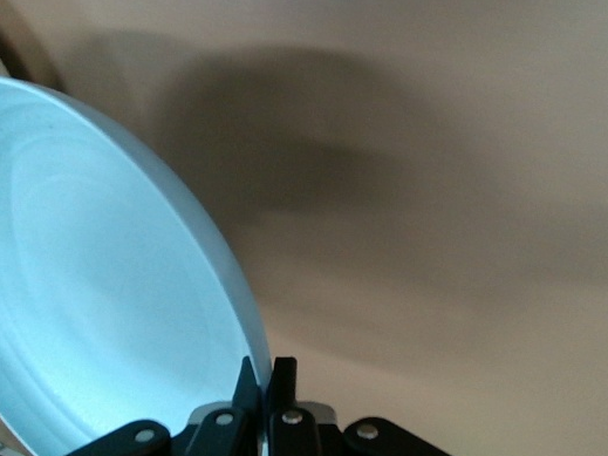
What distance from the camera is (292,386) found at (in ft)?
0.454

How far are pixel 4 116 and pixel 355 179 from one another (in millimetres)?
149

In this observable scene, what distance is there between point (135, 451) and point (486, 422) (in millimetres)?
259

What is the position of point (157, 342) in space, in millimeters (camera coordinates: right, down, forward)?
(-60, 47, 185)

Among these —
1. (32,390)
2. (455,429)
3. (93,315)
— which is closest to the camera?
(93,315)

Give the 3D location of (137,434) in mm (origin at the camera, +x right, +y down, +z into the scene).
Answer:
(-40, 49, 109)

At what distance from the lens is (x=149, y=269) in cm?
16.8

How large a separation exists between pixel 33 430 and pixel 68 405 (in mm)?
20

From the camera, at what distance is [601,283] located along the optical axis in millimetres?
210

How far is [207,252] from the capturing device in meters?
0.131

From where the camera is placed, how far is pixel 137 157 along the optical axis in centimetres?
12.9

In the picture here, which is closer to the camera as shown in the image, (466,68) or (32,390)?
(466,68)

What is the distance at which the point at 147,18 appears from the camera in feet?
0.708

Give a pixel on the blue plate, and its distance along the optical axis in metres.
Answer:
(76, 283), 0.192 metres

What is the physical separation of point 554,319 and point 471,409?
96 millimetres

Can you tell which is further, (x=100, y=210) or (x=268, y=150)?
(x=268, y=150)

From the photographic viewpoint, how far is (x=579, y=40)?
15.9 cm

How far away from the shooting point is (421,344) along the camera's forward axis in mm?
276
